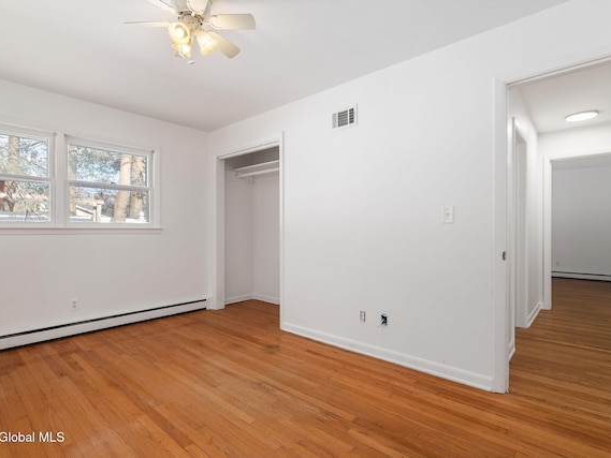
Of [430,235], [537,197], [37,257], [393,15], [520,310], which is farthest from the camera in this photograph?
[537,197]

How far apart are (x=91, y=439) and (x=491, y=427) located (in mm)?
2373

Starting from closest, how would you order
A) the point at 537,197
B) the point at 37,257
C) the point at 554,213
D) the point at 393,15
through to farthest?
the point at 393,15 → the point at 37,257 → the point at 537,197 → the point at 554,213

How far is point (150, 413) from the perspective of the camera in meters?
2.05

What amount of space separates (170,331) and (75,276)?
4.08 feet

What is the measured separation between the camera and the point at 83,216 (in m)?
3.67

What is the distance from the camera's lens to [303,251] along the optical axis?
360 cm

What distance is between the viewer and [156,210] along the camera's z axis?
4242 millimetres

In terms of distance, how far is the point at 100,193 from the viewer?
3.83 metres

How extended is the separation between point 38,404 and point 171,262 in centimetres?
239

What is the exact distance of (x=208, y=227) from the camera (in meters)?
4.83

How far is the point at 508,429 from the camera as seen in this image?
6.26 ft

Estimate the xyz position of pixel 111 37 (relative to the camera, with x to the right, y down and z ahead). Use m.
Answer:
(-1.49, -1.48, 2.36)

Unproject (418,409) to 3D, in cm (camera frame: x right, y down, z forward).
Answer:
(76, 121, 212)

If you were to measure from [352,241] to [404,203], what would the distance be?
2.11 ft

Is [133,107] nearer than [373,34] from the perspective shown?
No

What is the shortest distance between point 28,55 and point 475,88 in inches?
146

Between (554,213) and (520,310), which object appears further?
(554,213)

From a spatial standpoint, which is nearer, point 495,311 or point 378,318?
point 495,311

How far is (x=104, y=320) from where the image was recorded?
12.2 ft

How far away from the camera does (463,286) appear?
2.51 m

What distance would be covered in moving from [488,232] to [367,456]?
1.74 m

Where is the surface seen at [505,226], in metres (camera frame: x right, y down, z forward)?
(1.48, -0.02, 2.36)
